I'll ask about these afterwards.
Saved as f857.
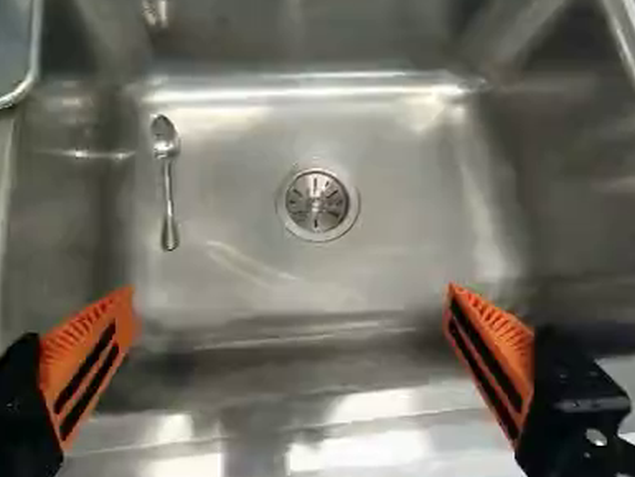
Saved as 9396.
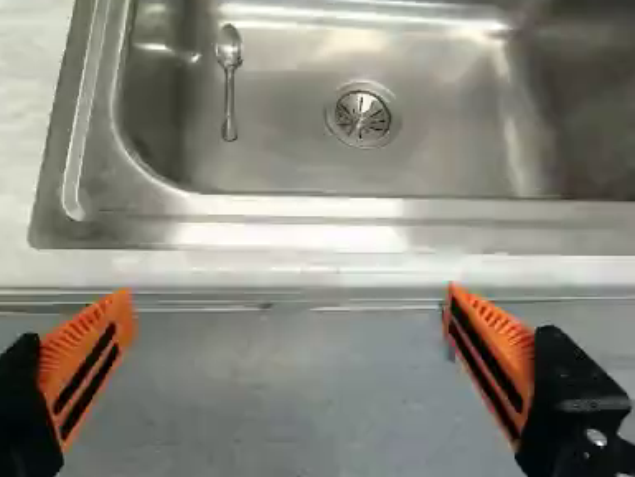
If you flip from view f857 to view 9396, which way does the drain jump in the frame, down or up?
Up.
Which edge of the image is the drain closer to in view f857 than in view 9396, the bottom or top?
Bottom.
